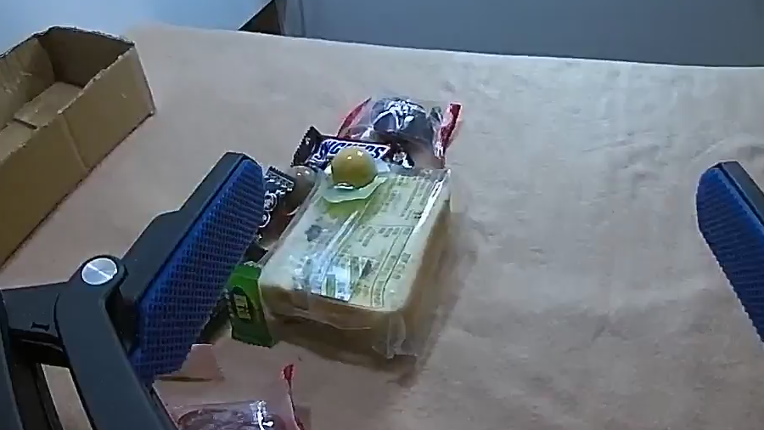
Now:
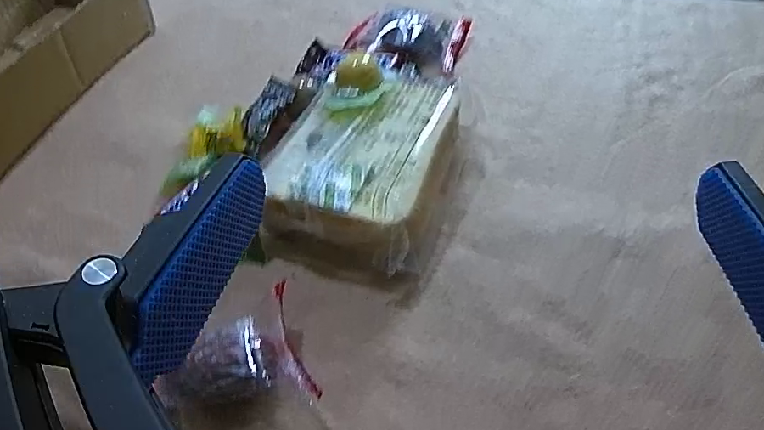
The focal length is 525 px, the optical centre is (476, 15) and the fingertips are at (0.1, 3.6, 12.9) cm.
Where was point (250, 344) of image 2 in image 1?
[263, 423]
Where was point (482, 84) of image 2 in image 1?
[471, 168]
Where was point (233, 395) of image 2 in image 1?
out of view
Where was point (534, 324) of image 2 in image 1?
[524, 399]
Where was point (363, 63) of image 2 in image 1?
[358, 157]
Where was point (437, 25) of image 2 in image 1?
[427, 112]
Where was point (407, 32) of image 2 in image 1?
[398, 120]
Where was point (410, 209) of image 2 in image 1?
[405, 300]
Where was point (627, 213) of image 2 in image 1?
[611, 292]
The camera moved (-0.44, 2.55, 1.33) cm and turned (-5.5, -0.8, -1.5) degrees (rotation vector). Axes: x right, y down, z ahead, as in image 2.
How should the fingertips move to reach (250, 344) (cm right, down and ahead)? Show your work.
Match in image 1: (263, 423)
Lens distortion: too large to triangulate
Depth ~ 16.4 cm
Right of the camera ~ -9.0 cm
Down from the camera ~ 13.1 cm
Offset = (right, down, depth) - fingertips = (-9.0, 13.1, 16.4) - (0.1, 3.6, 12.9) = (-9.1, 9.5, 3.5) cm
Would closing now pinch that exact spot? no
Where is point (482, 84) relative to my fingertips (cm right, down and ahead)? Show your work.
Match in image 1: (471, 168)
Lens distortion: too large to triangulate
Depth ~ 33.6 cm
Right of the camera = (x - centre x) * depth / focal length = (482 - 476) * 33.6 / 525 = 0.4 cm
Down from the camera = (y - centre y) * depth / focal length = (84 - 15) * 33.6 / 525 = 4.4 cm
Offset = (right, down, depth) - fingertips = (0.4, 4.4, 33.6) - (0.1, 3.6, 12.9) = (0.3, 0.8, 20.7) cm
Would closing now pinch that exact spot? no
